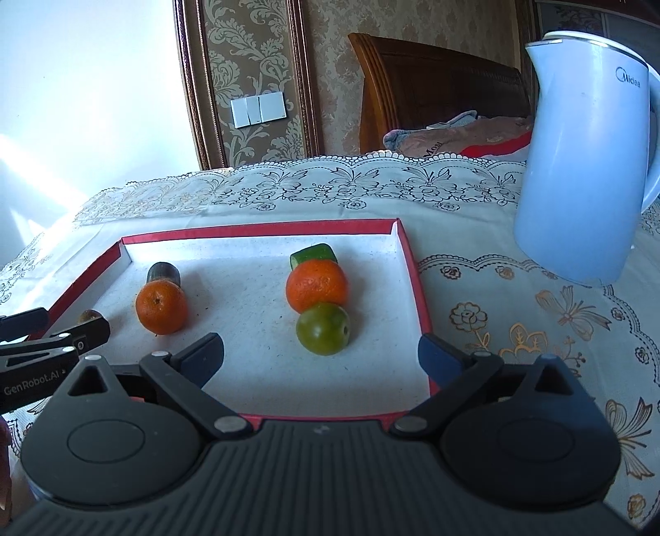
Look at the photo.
- the point at 307,389 camera depth (inches): 6.9
- Euclidean the point at 358,175–the pinkish folded cloth at 446,137 (inches): 27.4
- nearest to cam (the point at 442,400|the point at 203,304): point at 442,400
- the point at 105,172 camera range (inches): 28.6
- the pinkish folded cloth at 446,137 depth from viewpoint (inches): 38.4
- the point at 348,410 distance from viewpoint (inches): 6.3
- which farther the point at 308,203 vs the point at 358,175: point at 358,175
